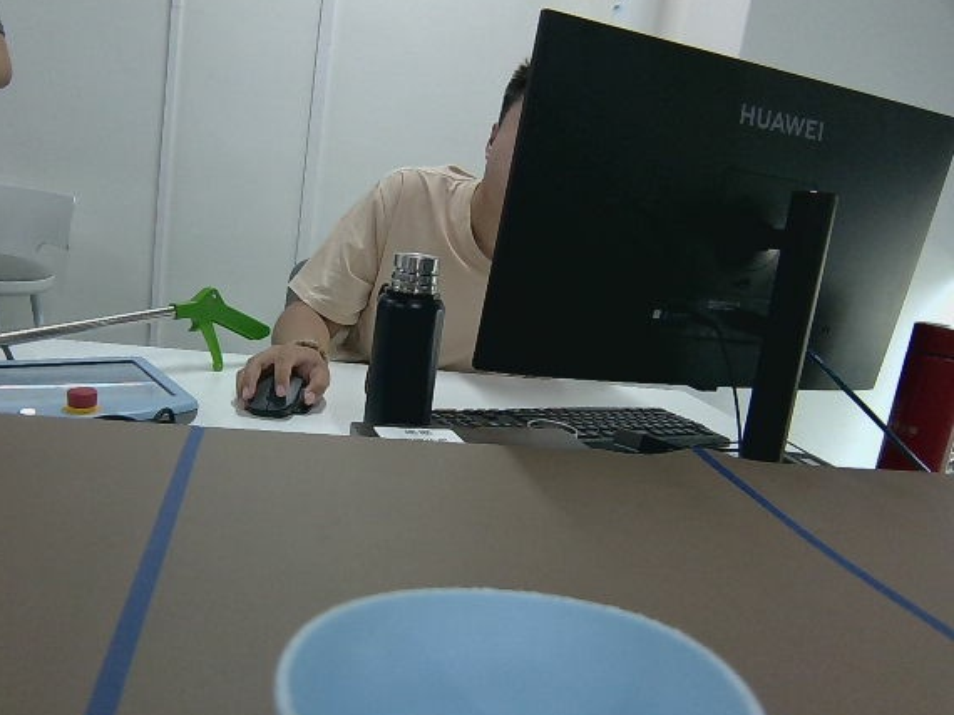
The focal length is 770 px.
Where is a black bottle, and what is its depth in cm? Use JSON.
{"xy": [402, 374], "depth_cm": 77.0}
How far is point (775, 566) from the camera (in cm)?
45.5
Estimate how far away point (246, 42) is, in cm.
215.9
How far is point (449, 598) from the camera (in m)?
0.176
